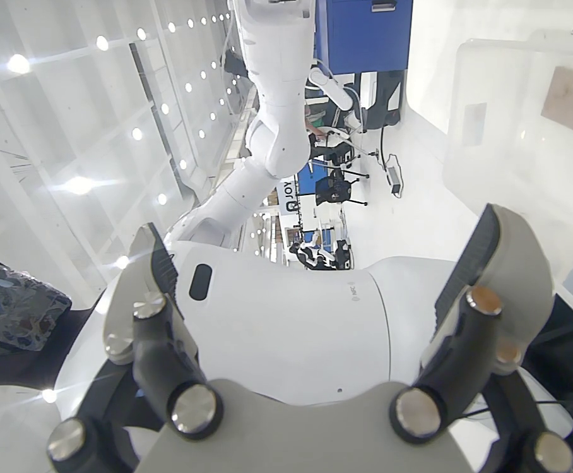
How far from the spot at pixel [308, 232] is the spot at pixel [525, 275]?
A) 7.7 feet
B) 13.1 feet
B

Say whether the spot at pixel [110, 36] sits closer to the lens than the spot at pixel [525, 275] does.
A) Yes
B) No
B

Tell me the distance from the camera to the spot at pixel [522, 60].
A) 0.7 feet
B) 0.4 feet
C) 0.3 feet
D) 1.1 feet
D

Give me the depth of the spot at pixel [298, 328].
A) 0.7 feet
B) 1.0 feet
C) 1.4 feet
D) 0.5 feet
C

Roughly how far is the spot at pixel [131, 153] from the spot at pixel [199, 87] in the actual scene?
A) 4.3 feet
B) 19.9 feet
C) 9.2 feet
C

